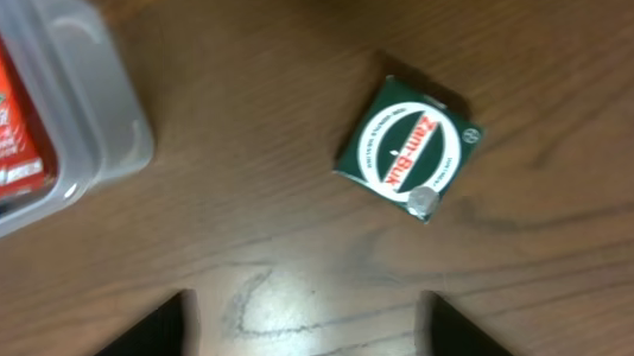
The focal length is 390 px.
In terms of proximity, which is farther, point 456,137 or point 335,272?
point 335,272

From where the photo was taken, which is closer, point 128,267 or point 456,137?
point 456,137

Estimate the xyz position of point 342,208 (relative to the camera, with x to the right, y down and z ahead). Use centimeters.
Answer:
(1.6, 1.9, 24.9)

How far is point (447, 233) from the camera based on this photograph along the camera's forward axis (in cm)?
24.9

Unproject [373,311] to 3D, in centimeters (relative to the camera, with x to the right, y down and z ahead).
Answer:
(3.8, 8.9, 25.8)

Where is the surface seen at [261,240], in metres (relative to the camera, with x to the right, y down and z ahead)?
(-0.036, 0.041, 0.254)

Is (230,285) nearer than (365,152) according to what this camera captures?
No

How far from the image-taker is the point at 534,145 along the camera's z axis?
0.788ft

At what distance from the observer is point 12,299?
0.265 metres

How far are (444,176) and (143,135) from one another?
0.186 meters

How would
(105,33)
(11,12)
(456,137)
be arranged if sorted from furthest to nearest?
1. (105,33)
2. (456,137)
3. (11,12)

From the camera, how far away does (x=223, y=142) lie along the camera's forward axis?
0.246 meters

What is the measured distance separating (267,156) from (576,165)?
0.631 ft

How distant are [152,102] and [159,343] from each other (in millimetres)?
207

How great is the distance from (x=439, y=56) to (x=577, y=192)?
122mm

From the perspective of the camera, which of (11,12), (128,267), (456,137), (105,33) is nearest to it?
(11,12)

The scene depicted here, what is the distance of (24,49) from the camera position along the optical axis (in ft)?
0.492

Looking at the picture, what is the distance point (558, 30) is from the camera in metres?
0.231

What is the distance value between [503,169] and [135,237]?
0.801 feet

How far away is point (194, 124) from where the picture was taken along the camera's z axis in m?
0.245

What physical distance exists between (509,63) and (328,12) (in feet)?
0.374

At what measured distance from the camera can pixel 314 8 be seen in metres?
0.234

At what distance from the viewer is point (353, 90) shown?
0.239m
